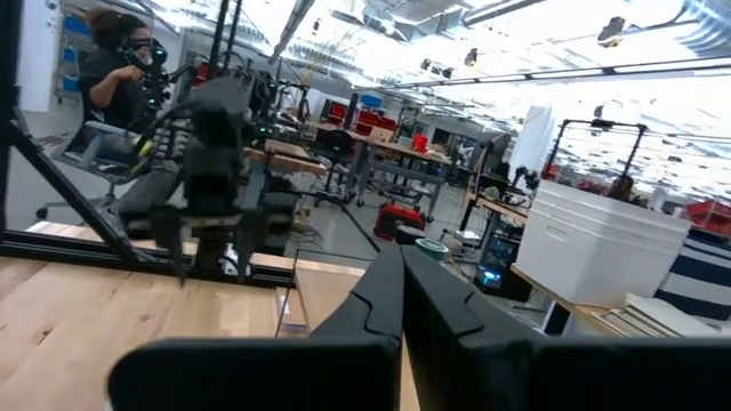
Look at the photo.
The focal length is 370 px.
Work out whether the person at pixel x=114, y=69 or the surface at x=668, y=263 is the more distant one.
The person at pixel x=114, y=69, by depth.
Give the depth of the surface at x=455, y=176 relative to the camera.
About 4.87 metres from the camera.
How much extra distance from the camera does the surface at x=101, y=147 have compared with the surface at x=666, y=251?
1.15 metres behind.
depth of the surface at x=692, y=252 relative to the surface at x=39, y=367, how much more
About 0.71 metres.
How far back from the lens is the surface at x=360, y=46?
About 5.17 metres.
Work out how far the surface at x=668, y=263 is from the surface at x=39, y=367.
The distance is about 1.51 metres.
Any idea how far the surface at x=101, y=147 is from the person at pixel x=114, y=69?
Just about 0.49 metres.
